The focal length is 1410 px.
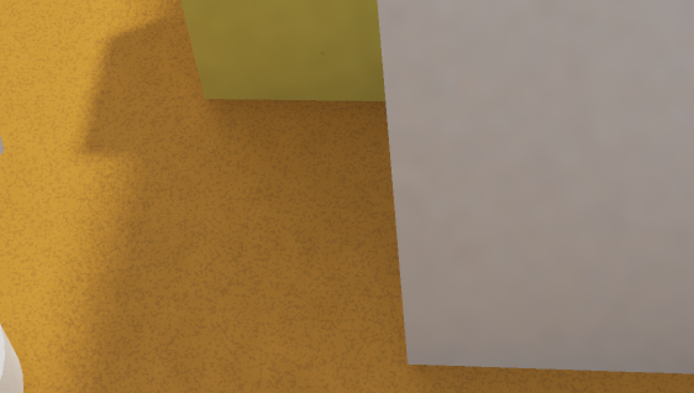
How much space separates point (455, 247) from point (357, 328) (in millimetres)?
95

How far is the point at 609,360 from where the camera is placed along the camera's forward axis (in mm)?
544

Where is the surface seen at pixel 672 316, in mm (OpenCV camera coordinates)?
(119, 44, 514)

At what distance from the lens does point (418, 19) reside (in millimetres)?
397

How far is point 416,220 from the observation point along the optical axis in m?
0.478

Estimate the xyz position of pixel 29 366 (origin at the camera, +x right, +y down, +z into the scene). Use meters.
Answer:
(-0.127, 0.068, 0.573)

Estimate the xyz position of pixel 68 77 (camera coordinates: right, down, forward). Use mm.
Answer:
(-129, -55, 662)

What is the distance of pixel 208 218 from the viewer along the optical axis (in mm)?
609

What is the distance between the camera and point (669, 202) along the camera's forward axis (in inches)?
17.99

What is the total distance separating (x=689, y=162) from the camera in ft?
1.440

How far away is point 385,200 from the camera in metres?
0.607

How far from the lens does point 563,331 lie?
1.737 ft

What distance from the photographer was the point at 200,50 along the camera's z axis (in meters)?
0.619

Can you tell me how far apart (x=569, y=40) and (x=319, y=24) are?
8.54 inches

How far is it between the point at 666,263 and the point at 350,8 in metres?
0.182
